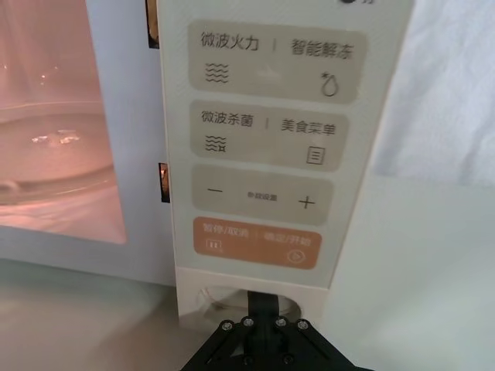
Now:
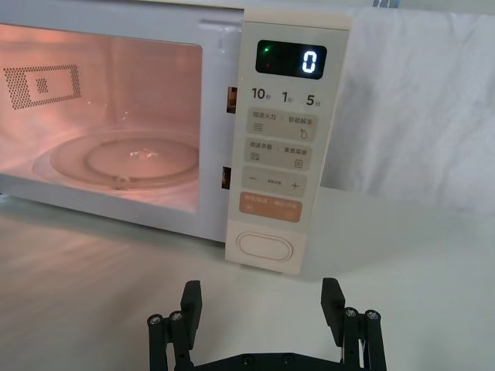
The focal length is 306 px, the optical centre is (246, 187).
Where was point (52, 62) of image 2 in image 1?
out of view
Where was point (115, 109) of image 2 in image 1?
[25, 73]
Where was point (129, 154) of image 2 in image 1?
[31, 141]
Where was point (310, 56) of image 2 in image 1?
out of view
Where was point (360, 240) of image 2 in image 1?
[389, 252]
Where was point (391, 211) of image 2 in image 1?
[418, 198]
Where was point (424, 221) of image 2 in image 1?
[464, 211]
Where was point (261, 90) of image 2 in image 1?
out of view
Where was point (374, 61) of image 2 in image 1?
out of view
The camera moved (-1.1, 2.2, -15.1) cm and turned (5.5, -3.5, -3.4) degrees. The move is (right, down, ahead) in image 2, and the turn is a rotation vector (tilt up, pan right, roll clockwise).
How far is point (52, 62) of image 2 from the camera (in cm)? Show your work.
Same point in image 1: out of view, so can't triangulate
Estimated depth: about 44.9 cm
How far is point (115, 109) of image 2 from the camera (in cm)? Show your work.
Same point in image 1: (25, 73)
Lens distortion: small
With the camera's turn undone = (25, 73) rotated by (-5.5, 3.5, 3.4) degrees = (64, 98)
Parallax in x = 64 - 115 = -51 px
Pixels from centre = 64 - 246 = -182 px
Depth = (focal length * move right - pixels from centre * move ahead) / parallax = (306 * (-1.1) - (-182) * (-15.1)) / (-51) = (-336.6 - 2748.2) / (-51) = -3084.8 / (-51) = 60.5 cm
